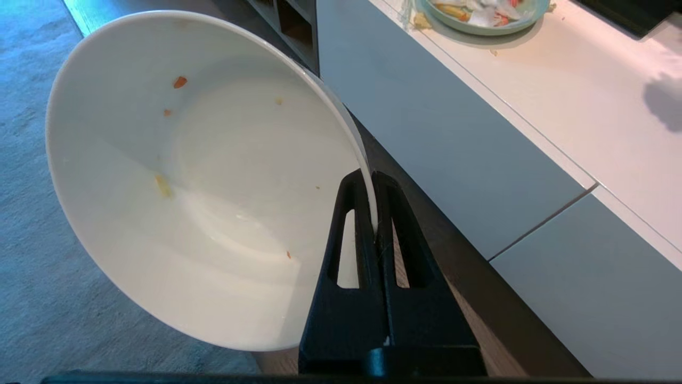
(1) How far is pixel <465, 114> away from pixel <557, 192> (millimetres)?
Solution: 161
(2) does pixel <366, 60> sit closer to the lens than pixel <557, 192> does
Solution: no
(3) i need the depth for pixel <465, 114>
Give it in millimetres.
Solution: 498
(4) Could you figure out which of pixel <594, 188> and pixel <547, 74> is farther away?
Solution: pixel <547, 74>
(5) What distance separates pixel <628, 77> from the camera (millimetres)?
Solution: 481
